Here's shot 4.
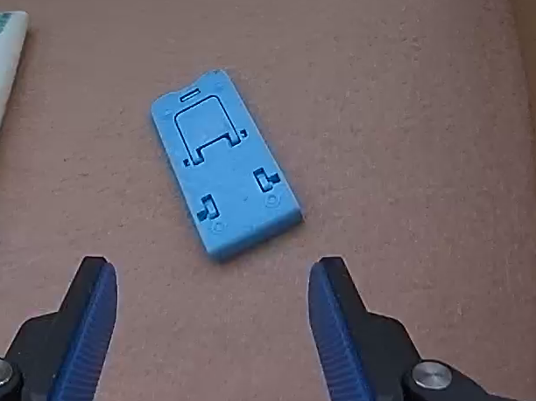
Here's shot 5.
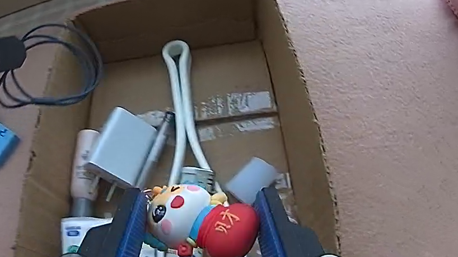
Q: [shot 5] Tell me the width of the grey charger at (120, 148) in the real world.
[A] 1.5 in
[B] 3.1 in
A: [A] 1.5 in
